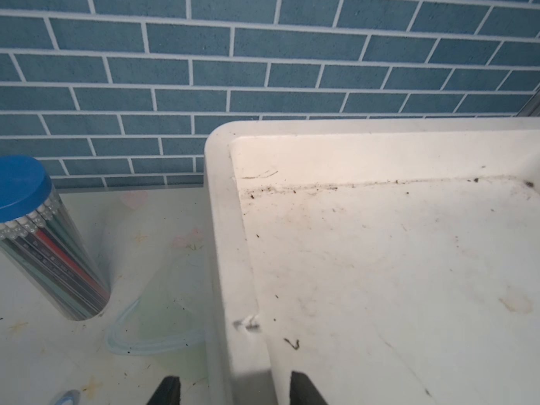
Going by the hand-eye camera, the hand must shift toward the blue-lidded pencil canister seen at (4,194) up.
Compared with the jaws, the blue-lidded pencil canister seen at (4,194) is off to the left.
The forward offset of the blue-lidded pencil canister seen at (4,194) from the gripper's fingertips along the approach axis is 14.3 centimetres.
